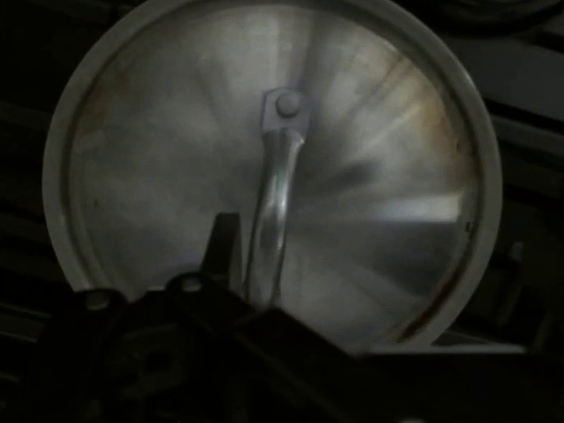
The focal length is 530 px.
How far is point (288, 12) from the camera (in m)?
0.205
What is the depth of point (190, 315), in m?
0.105
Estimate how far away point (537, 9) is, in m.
0.238
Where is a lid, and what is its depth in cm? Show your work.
Position in the image: (254, 31)
Edges: (59, 101), (500, 197)
Apparent size = √((500 - 59)² + (197 - 101)²) = 451 px
Physical size ≈ 18.4 cm
Distance = focal length × physical size / apparent size = 530 × 18.4 / 451 = 21.6 cm
